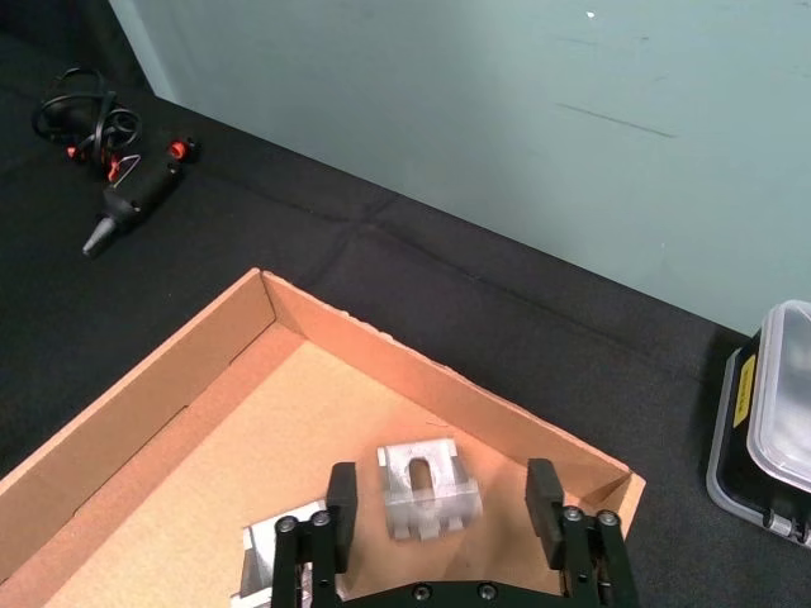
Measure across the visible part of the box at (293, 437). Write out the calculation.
True span ~ 21.1 cm
Endpoints: (51, 440), (569, 435)
Span in pixels = sqrt((569 - 51)**2 + (440 - 435)**2) = 518 px
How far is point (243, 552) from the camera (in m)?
0.210
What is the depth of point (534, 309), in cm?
29.4
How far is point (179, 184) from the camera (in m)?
0.367
